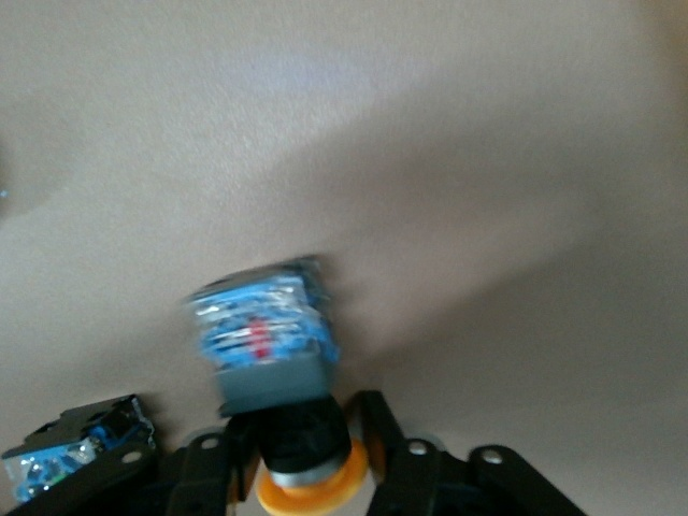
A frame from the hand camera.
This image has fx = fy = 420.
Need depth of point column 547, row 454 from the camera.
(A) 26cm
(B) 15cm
(B) 15cm
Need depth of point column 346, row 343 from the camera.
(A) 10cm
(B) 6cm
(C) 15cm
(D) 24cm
(C) 15cm
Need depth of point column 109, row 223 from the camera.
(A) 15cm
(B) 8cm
(A) 15cm
